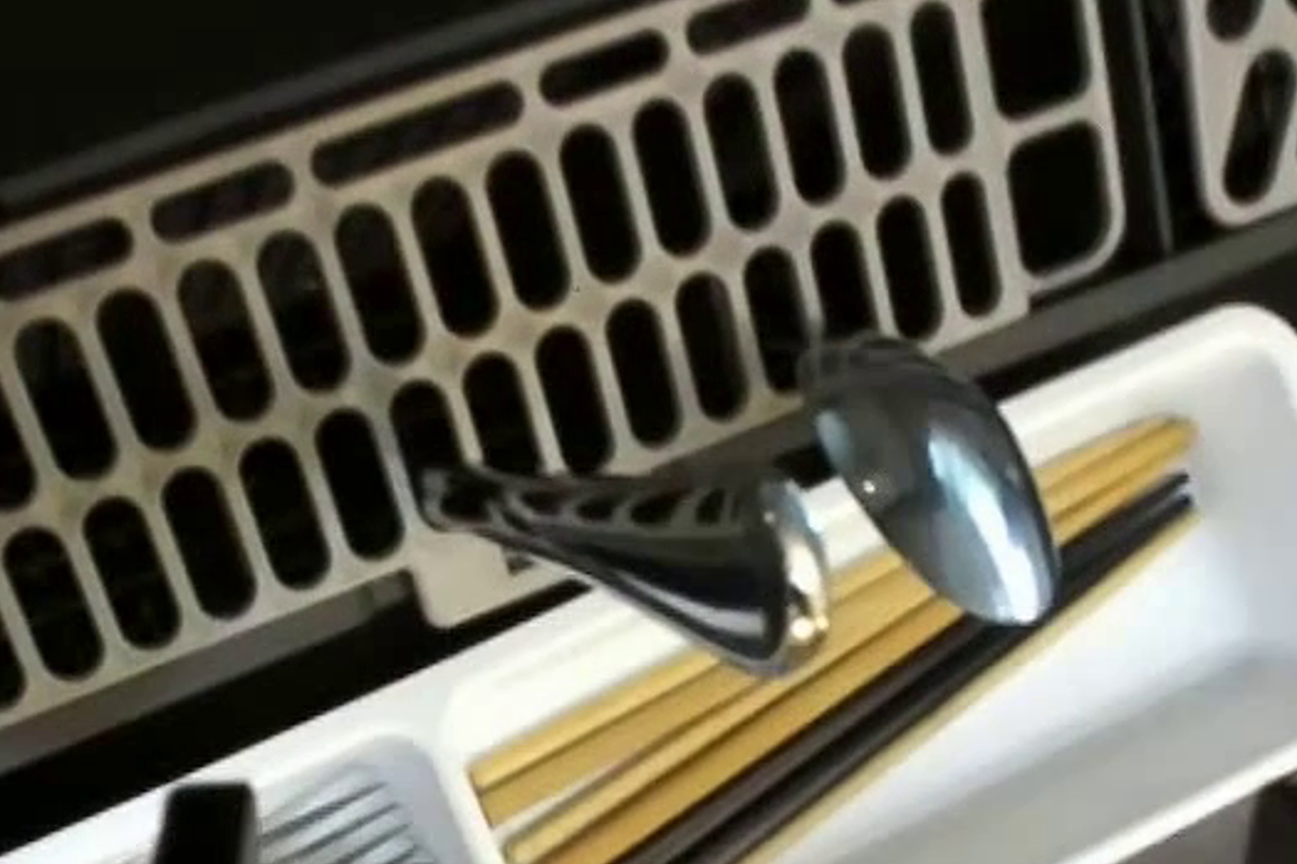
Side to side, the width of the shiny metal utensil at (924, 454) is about 0.9 inches.
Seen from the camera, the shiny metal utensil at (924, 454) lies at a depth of 10.0 inches.
